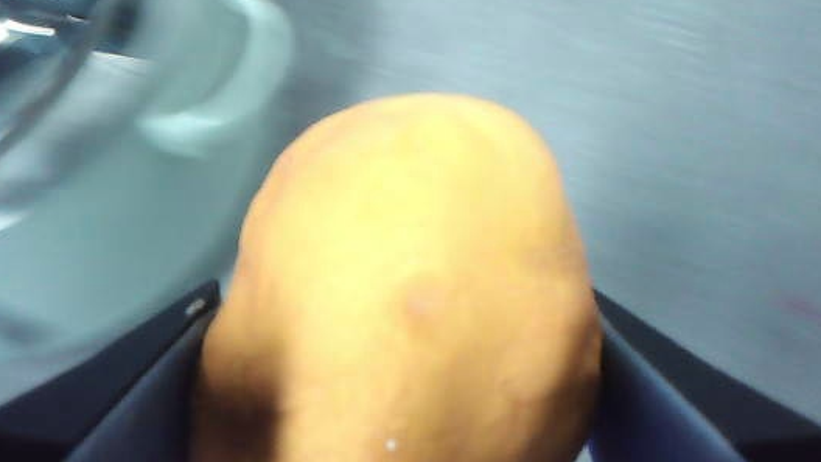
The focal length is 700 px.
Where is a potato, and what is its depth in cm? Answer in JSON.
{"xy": [406, 322], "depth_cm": 8.1}
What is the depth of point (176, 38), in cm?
27.5
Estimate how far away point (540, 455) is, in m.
0.09
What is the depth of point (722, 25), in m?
0.40
